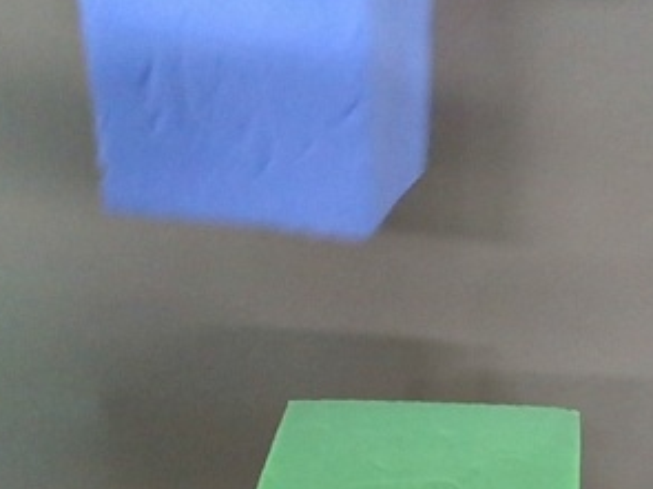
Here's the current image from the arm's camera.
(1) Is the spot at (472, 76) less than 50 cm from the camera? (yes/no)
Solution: Yes
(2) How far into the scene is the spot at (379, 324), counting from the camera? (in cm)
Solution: The range from the camera to the spot at (379, 324) is 24.1 cm.
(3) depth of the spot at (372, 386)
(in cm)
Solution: The distance from the camera to the spot at (372, 386) comes out to 24.7 cm.
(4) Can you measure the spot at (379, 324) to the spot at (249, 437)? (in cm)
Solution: In the real scene, the spot at (379, 324) and the spot at (249, 437) are separated by 6.0 cm, point to point.
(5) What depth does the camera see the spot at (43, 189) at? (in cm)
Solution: The camera sees the spot at (43, 189) at a depth of 26.2 cm.
